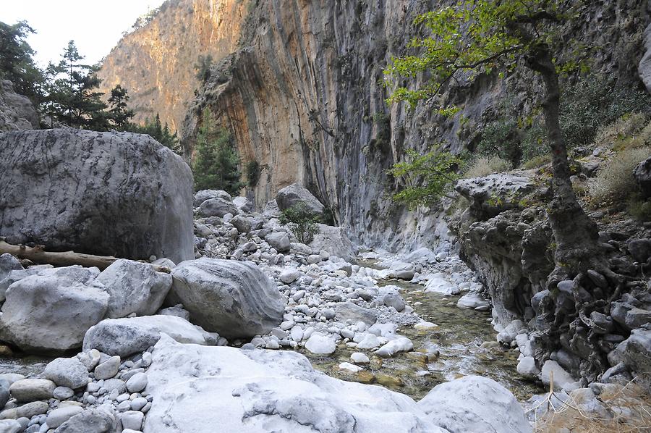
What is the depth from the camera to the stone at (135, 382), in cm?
267.6
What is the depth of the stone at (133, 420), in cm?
228.5
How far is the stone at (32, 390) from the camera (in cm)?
246.5
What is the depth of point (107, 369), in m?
2.822
